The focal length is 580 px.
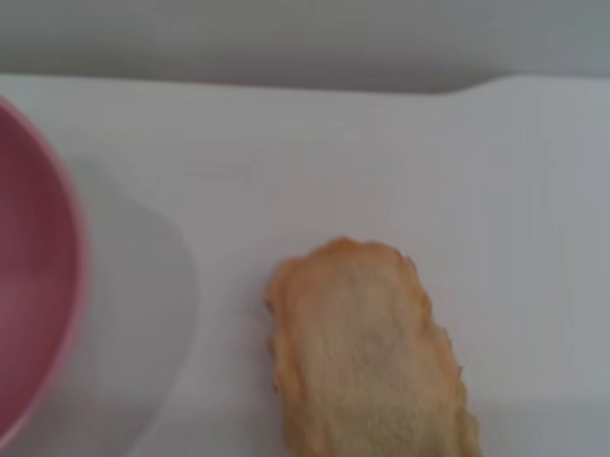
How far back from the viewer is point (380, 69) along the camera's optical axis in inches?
15.05

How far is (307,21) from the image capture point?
1.175ft

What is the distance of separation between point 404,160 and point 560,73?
0.401ft

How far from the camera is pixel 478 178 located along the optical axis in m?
0.354

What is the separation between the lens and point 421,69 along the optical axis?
0.380m

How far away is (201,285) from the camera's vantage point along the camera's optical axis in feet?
1.036

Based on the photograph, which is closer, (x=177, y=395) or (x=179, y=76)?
(x=177, y=395)

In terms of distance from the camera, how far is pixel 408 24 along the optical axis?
353 millimetres

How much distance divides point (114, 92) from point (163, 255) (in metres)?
0.132

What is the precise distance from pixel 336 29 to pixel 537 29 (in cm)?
12.0

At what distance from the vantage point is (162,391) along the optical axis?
0.968ft

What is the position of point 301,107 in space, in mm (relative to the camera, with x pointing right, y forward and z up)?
(-6, 375, 80)

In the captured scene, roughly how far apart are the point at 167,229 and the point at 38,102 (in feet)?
0.453

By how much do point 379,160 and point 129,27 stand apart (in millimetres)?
183

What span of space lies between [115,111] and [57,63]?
0.232ft

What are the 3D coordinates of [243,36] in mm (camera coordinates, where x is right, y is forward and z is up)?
(-43, 371, 124)

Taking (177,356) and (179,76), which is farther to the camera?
(179,76)

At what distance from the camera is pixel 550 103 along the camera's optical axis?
1.232 ft

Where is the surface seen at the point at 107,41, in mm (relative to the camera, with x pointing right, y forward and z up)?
(-135, 385, 125)

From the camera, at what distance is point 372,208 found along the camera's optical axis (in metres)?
0.340
